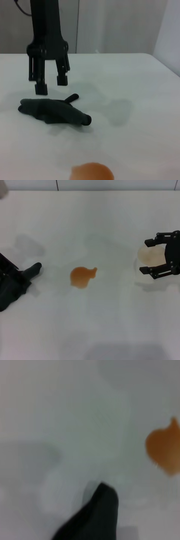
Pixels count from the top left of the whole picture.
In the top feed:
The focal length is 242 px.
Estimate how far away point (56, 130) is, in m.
0.438
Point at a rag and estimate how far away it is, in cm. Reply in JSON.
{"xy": [54, 112], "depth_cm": 44.1}
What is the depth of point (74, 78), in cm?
61.8
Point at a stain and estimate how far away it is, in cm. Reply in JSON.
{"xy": [92, 177], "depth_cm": 35.6}
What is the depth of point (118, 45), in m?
1.054
